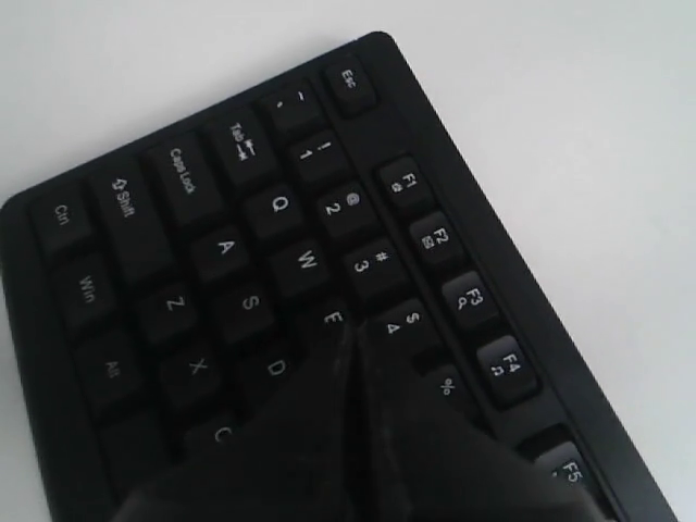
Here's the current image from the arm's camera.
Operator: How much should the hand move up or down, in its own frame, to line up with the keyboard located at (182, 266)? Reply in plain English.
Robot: Should be 1.3 cm up.
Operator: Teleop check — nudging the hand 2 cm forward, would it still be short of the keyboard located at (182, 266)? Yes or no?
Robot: Yes.
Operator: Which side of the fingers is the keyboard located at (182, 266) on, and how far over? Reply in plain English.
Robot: I'd say 4.8 cm to the left.
